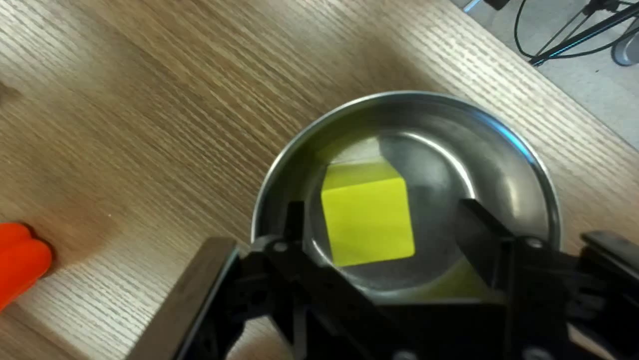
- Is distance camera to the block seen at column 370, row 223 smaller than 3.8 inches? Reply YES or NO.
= NO.
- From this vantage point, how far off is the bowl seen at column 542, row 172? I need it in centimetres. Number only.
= 15.4
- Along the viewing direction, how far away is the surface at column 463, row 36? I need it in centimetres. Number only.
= 18.1
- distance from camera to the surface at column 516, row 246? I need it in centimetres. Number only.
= 12.3
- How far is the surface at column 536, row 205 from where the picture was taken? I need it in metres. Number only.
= 0.162
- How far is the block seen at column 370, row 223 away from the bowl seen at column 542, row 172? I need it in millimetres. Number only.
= 76
